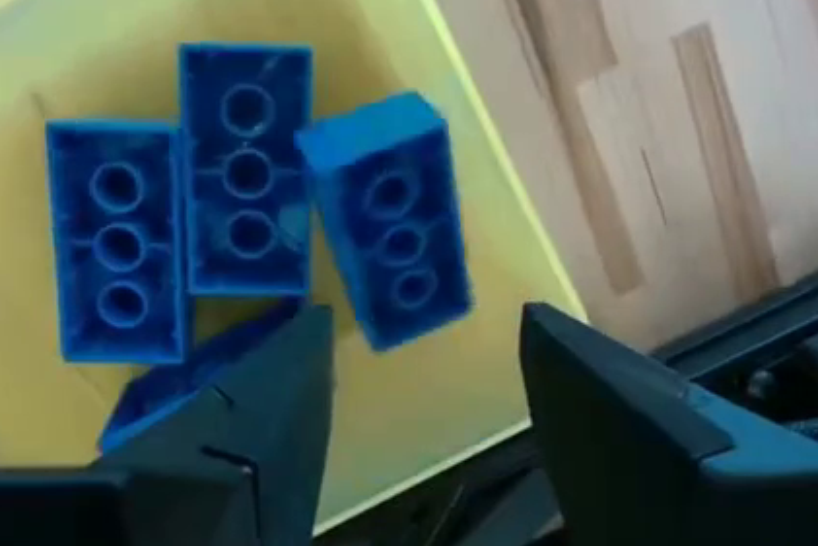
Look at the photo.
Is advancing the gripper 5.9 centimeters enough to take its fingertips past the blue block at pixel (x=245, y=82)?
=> yep
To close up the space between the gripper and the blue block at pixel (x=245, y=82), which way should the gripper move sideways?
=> left
